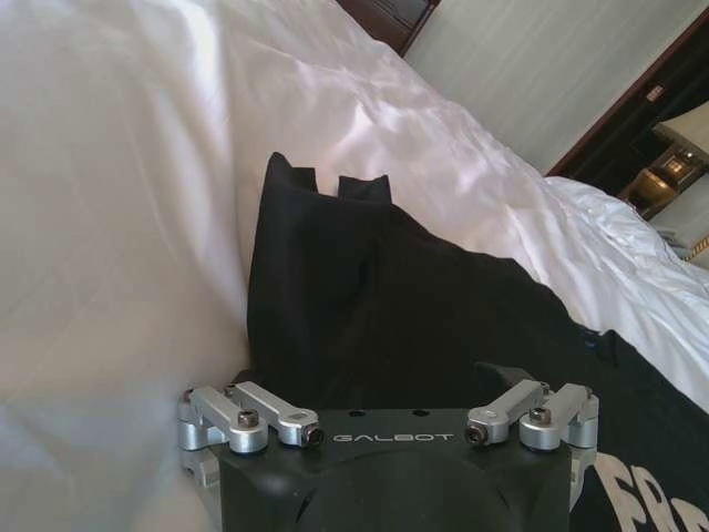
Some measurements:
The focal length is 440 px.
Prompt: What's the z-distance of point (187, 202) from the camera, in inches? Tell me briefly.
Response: Somewhere near 7.4 in.

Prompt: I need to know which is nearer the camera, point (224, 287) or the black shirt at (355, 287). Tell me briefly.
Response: Should be point (224, 287).

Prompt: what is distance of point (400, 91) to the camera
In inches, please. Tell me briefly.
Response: Roughly 32.2 in from the viewpoint.

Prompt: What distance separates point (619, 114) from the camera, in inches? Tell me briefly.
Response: The depth is 122.8 in.

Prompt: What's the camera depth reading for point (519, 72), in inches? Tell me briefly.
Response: Its depth is about 121.5 in.

